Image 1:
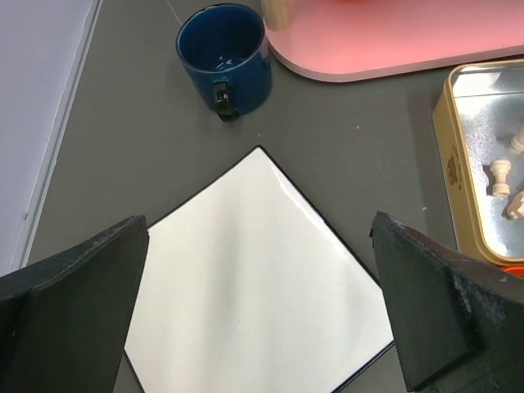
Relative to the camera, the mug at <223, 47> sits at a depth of 437 mm.
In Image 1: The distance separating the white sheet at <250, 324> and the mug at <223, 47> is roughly 290 mm.
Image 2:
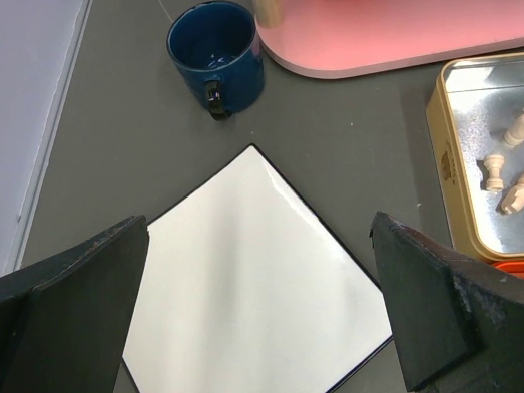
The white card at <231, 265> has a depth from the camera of 357 mm.
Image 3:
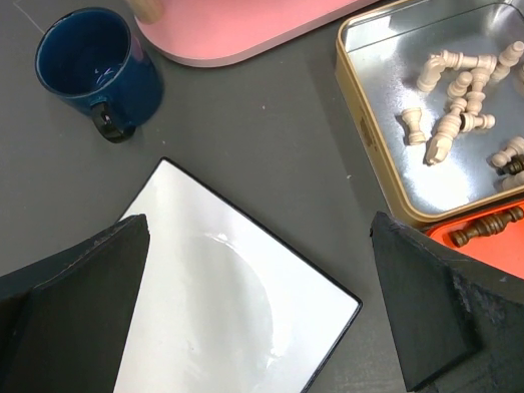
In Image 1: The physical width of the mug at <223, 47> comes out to 83 mm.
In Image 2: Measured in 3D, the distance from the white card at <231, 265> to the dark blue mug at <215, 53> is 236 mm.
